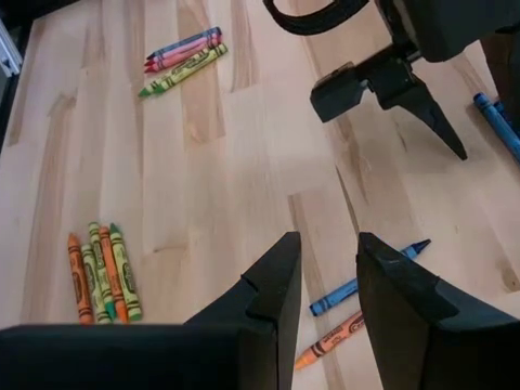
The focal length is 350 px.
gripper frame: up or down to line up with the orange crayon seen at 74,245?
Down.
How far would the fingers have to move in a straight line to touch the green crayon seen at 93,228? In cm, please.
28.2 centimeters.
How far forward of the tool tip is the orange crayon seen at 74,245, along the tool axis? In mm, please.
176 millimeters.
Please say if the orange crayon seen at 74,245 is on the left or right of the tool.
Left.
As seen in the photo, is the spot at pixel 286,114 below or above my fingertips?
Above.
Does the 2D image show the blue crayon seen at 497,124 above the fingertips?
Yes.
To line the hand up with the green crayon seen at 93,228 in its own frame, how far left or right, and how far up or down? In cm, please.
Left: 19.6 centimeters; down: 8.4 centimeters.
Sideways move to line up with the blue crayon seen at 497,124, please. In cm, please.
Right: 13.1 centimeters.
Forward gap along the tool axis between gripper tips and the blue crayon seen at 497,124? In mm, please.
160 millimeters.
